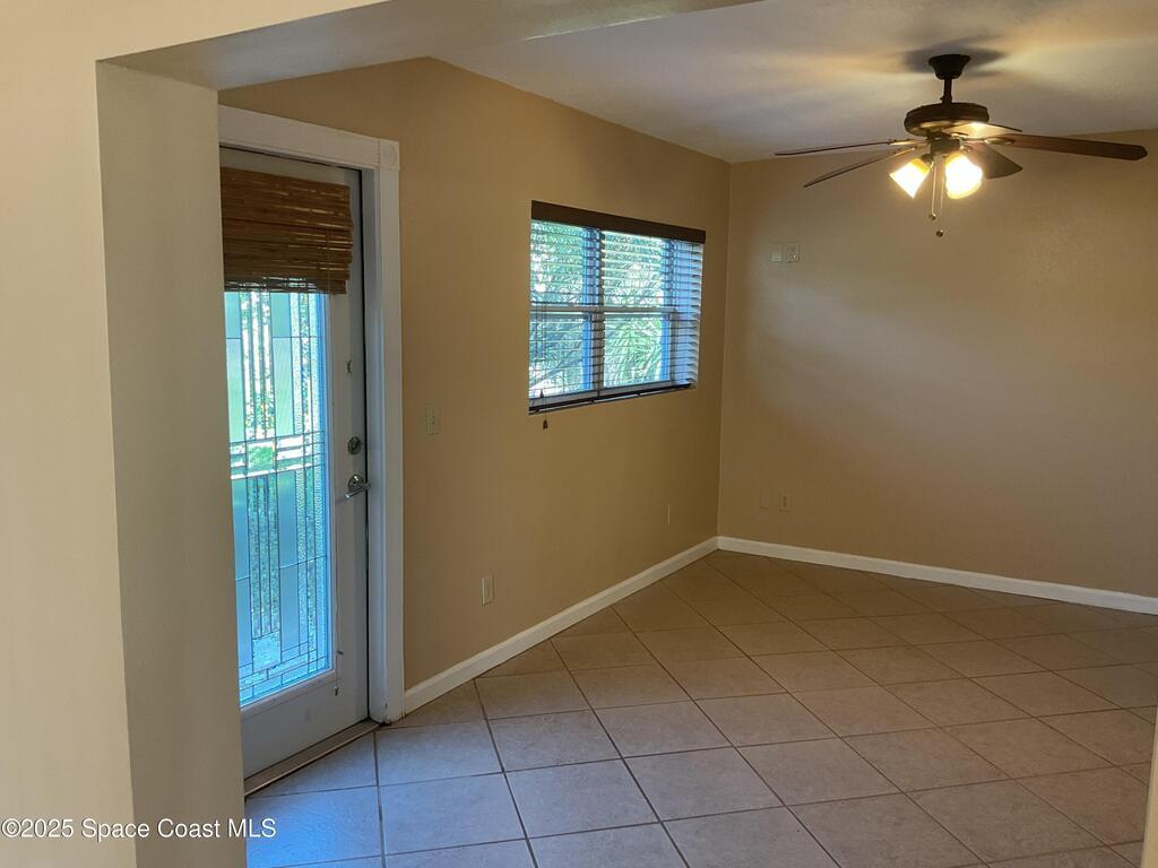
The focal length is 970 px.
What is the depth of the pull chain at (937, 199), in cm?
350.2
